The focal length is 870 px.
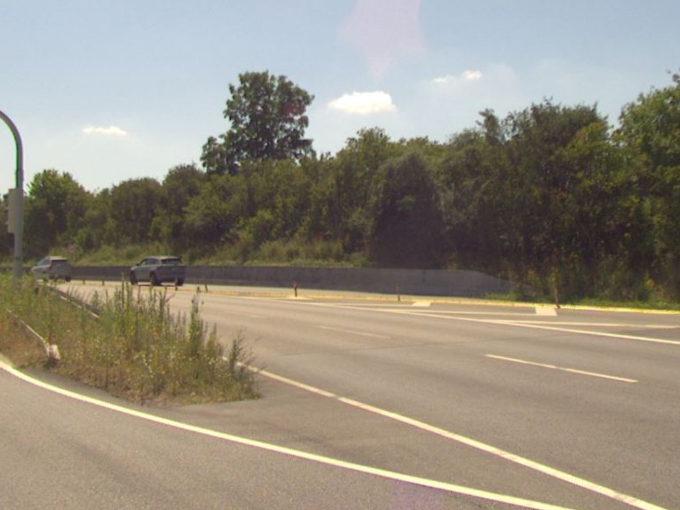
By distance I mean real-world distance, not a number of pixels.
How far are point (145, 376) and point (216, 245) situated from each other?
45.5 meters

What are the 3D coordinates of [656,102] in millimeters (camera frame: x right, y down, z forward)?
(11915, -5629, 33561)

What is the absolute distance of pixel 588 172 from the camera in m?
37.4

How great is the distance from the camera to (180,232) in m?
60.2

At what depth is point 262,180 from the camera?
2109 inches

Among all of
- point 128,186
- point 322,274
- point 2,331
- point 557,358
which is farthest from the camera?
point 128,186

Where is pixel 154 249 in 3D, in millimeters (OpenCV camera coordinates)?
(-13410, -401, 62406)

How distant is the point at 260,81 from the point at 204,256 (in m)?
14.9

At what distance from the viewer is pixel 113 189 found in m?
74.4

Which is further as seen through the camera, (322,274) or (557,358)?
(322,274)

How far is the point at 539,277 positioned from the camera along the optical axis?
1410 inches

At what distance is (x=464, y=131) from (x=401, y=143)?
424cm

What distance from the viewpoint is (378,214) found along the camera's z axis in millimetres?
40491

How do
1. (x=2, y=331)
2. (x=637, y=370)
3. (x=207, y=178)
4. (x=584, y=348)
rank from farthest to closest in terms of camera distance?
(x=207, y=178)
(x=2, y=331)
(x=584, y=348)
(x=637, y=370)

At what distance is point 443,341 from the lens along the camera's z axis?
15.3m

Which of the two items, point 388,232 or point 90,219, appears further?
point 90,219

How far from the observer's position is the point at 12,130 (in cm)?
2171

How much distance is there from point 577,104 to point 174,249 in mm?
29155

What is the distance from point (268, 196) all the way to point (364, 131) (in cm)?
1048

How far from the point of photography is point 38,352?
41.6ft

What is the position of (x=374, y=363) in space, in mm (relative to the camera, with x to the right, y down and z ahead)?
(474, 1494, 12470)

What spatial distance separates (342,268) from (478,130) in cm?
957

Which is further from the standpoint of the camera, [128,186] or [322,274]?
[128,186]
